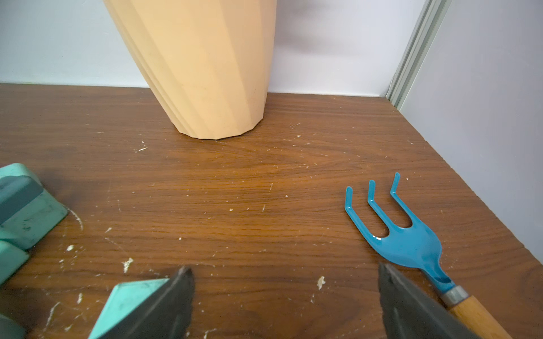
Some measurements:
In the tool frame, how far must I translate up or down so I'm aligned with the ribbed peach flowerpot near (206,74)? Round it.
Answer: It's 8 cm up in the gripper's frame.
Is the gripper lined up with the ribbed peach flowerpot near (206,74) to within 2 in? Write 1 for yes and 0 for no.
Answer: 0
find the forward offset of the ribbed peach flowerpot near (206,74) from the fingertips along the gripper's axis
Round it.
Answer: About 17 cm along the axis.
